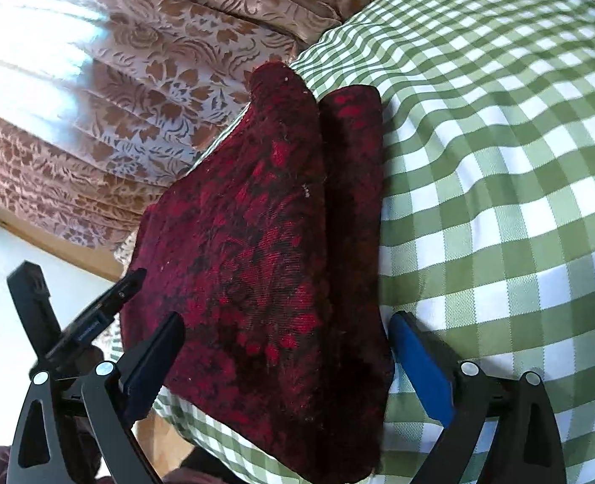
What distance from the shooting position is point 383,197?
137 millimetres

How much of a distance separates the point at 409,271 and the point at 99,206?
39.85 inches

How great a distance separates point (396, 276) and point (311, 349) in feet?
0.170

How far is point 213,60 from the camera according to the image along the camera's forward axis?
0.417 metres

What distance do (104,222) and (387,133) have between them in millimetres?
1107

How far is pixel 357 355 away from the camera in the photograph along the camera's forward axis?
0.340ft

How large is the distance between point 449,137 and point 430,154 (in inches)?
0.61

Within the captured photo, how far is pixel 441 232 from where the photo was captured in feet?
0.340

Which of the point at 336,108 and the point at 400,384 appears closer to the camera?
the point at 400,384

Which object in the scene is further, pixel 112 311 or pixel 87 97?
pixel 87 97

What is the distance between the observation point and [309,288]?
98 mm

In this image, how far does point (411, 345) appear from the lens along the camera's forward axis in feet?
0.283

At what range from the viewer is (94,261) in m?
1.528

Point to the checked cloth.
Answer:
[511, 173]

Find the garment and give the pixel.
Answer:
(262, 258)

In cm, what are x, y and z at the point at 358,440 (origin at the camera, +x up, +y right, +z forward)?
(-9.0, 2.9, 9.2)

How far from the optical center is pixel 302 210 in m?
0.107

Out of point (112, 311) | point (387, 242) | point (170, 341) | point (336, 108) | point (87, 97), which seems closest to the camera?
point (170, 341)

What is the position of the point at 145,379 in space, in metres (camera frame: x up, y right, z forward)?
(-0.047, -0.052, 0.069)
